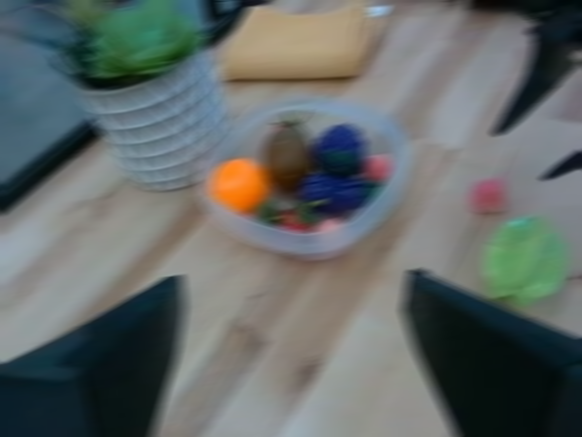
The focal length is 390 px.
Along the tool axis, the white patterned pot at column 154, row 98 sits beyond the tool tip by 26.6 centimetres.
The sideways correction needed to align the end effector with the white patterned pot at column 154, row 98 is 9.9 centimetres left.
